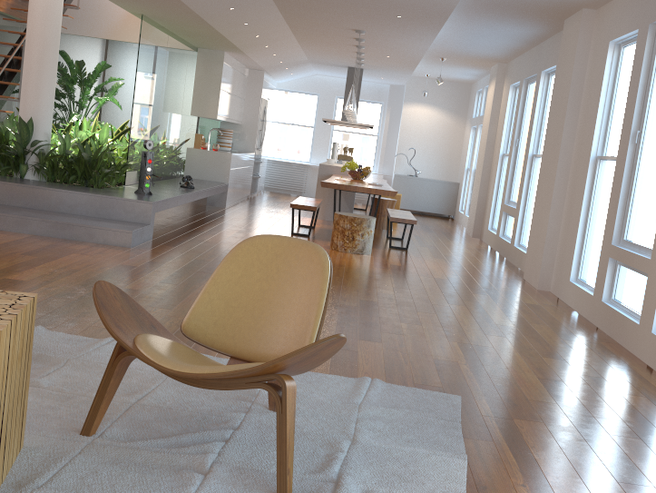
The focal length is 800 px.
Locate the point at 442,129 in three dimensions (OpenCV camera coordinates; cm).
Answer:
(231, -237, 1620)

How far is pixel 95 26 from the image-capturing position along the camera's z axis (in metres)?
12.3

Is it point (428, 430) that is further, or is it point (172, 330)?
point (172, 330)

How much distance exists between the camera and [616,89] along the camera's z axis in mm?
6935

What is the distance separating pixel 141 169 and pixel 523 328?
4.37 m

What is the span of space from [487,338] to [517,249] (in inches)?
177

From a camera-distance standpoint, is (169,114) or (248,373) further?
(169,114)

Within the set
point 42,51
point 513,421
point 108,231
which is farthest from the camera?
point 42,51

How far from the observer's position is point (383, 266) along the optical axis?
803 centimetres

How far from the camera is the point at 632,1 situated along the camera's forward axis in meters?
6.43

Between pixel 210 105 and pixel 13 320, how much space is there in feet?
32.3

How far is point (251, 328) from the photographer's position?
3.06 meters

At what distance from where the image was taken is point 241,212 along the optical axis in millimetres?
11572

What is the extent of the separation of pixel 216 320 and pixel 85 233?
437 cm

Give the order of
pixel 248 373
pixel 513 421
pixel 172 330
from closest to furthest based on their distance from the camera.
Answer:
pixel 248 373, pixel 513 421, pixel 172 330

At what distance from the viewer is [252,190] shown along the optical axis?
14.7 meters

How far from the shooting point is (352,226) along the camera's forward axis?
865 cm

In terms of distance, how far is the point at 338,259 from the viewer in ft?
26.7

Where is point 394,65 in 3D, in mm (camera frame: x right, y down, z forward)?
(1070, -2914, 12930)

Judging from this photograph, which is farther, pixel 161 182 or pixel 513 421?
pixel 161 182

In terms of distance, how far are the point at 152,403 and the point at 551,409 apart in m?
1.91

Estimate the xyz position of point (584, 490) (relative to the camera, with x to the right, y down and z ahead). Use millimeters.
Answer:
(937, 891, 2930)

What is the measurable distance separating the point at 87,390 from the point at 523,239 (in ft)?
23.9
